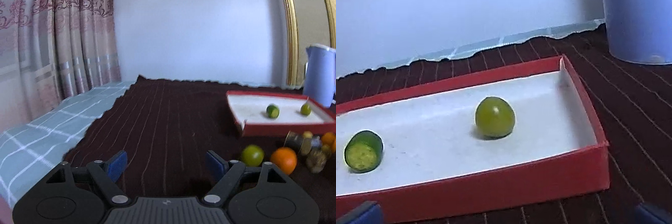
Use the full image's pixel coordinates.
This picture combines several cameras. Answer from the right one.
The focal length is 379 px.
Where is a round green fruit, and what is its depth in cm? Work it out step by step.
Location: (495, 118)
Endpoints: (495, 96), (495, 139)
Span in the image = 139 - 96 = 43 px
True span ~ 3.6 cm
Distance = focal length * true span / span in the image = 379 * 3.6 / 43 = 31.7 cm
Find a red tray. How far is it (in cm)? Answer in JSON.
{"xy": [430, 192], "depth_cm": 22.9}
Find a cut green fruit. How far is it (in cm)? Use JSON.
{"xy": [364, 151], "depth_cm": 32.0}
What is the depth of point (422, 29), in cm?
99.0
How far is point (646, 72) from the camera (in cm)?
39.9
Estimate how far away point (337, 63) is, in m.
1.08
